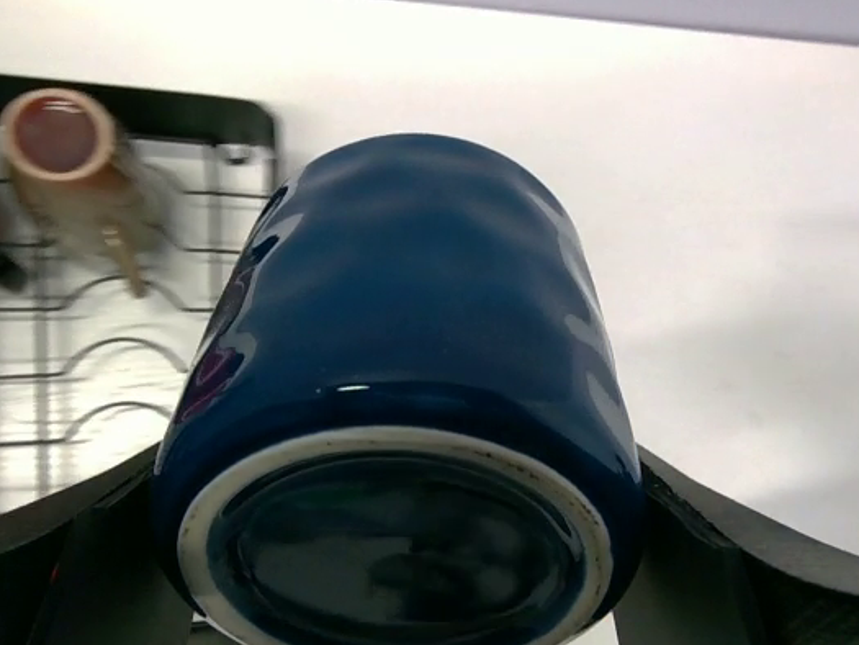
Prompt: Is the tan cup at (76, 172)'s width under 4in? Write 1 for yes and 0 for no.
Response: 1

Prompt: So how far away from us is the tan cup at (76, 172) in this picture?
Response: Roughly 10.6in.

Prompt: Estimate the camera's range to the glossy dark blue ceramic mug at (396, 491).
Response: Roughly 3.7in.

